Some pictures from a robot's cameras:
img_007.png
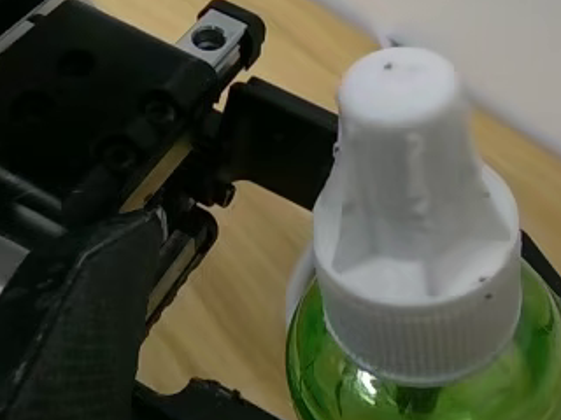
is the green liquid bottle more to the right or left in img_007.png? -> Right.
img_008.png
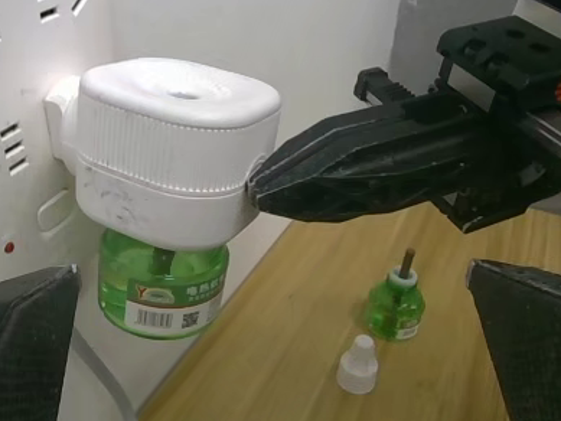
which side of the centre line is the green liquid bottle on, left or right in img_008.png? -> Left.
